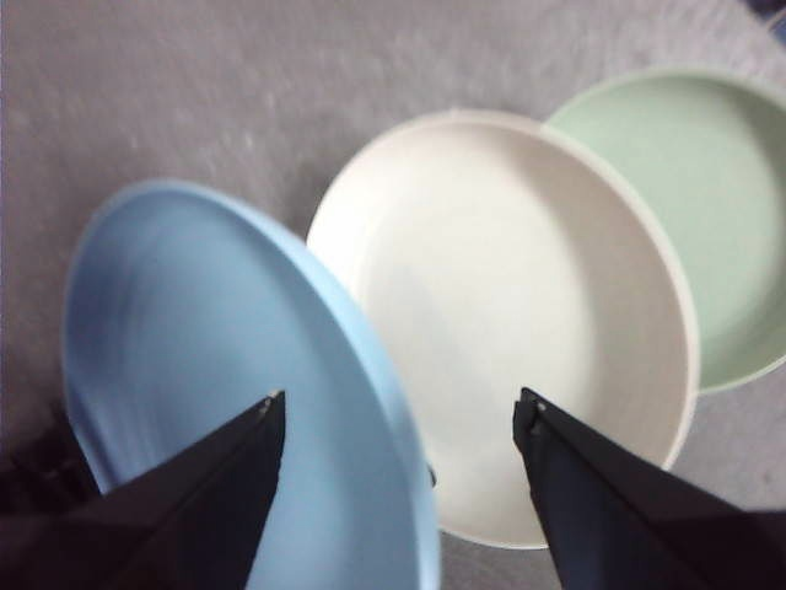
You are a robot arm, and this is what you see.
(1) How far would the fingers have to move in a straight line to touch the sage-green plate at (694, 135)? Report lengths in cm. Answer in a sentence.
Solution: Measured from the fingertips, the sage-green plate at (694, 135) is 30.5 cm away.
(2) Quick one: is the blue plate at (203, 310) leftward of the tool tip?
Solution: yep
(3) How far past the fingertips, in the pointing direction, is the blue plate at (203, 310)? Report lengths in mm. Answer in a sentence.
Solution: Depth-wise, along the approach, the blue plate at (203, 310) lies in front of the fingers by 81 mm.
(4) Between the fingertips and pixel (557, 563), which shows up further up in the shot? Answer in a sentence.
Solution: In the shot, the fingertips appear further up.
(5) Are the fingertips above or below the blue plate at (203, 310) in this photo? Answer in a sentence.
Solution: The fingertips appear below the blue plate at (203, 310) in the photo.
